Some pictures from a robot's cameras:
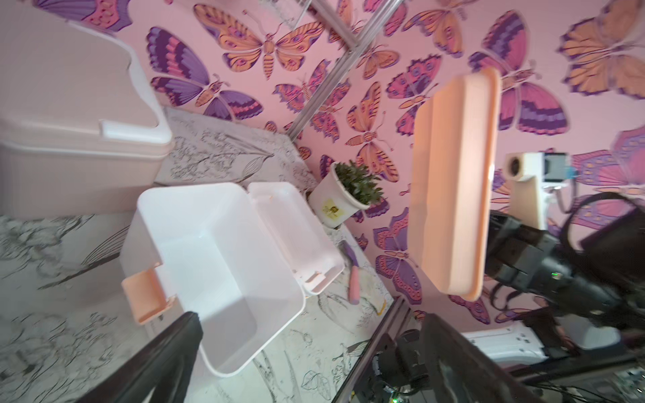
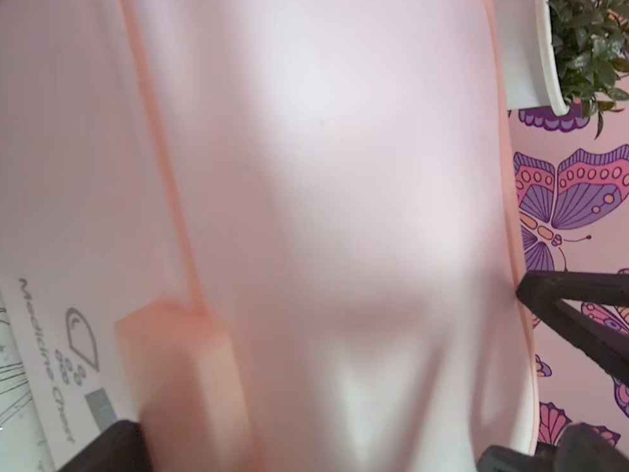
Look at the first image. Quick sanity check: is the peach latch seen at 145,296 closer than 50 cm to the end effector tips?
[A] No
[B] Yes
[B] Yes
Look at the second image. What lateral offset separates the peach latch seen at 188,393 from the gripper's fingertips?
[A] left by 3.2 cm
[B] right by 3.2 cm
[A] left by 3.2 cm
